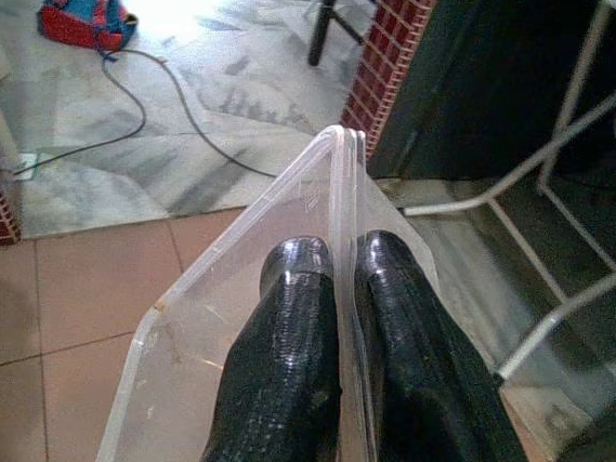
Prompt: Tell me how far into the scene point (407, 105) sits, measured from the camera. A rough figure will do. Tell me briefly.
Response: The depth is 1058 millimeters.

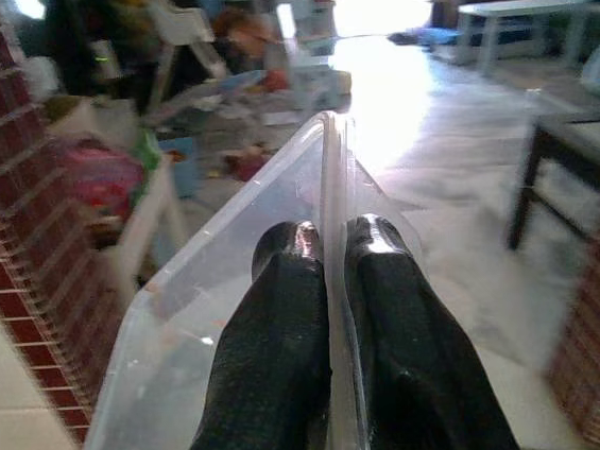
Prompt: Tell me how far into the scene point (325, 429) sits, measured from the camera. A rough figure will do. Tell me briefly.
Response: The depth is 65 millimeters.

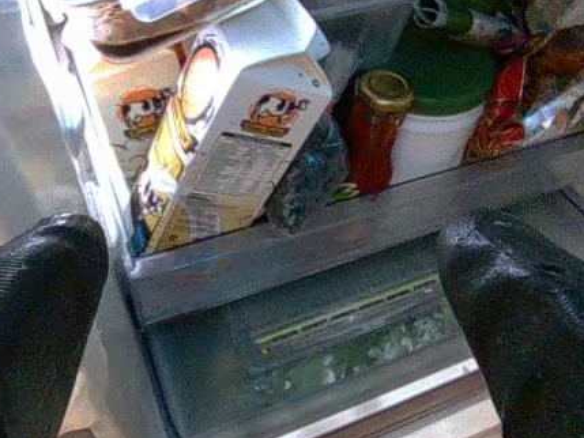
Prompt: Tell me how far into the scene point (571, 112) sits, measured from the camera. A rough figure will do. Tell me briefly.
Response: The depth is 455 millimeters.

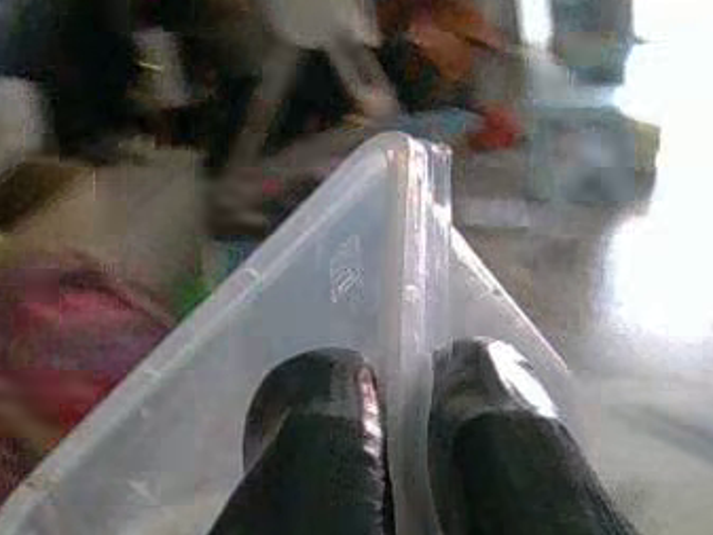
Prompt: Tell me how far into the scene point (494, 531) sits, measured from the camera. A rough figure will do. Tell me briefly.
Response: The depth is 66 millimeters.

